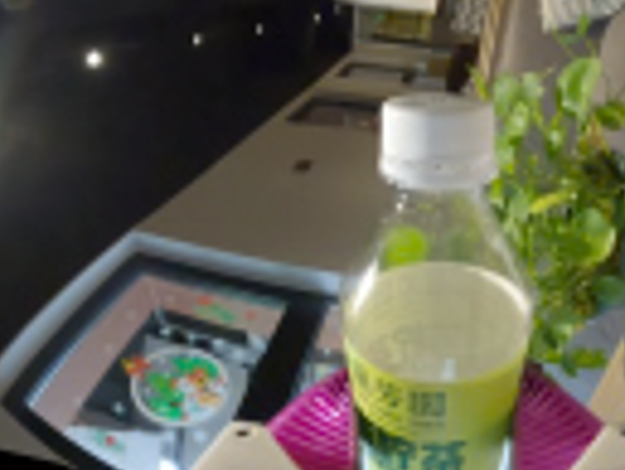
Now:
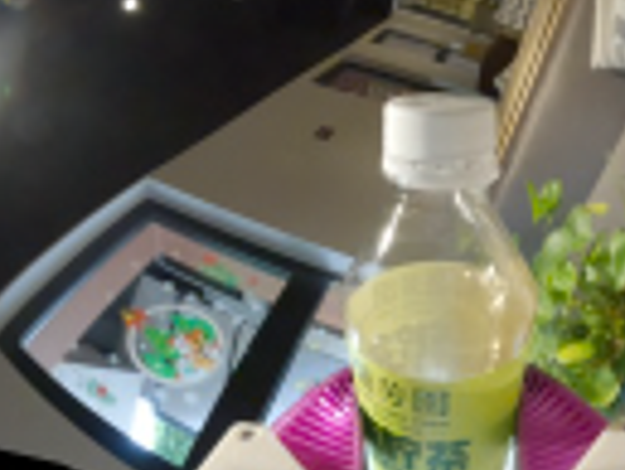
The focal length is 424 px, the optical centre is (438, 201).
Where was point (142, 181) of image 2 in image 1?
[130, 234]
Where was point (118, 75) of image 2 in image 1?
[92, 133]
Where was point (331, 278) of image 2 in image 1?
[328, 301]
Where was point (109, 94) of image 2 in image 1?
[85, 152]
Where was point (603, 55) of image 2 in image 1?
[552, 15]
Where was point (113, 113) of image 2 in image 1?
[92, 171]
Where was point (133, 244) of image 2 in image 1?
[127, 297]
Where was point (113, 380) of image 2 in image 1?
[121, 428]
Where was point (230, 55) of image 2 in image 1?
[199, 104]
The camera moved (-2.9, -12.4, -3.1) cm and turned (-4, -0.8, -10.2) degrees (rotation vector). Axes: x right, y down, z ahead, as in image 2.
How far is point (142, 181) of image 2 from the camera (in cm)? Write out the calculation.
Match in image 1: (130, 234)
Lens distortion: too large to triangulate
Depth by eye ~ 183.6 cm
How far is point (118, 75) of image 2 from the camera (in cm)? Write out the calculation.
Match in image 1: (92, 133)
Lens distortion: too large to triangulate
Depth by eye ~ 159.1 cm
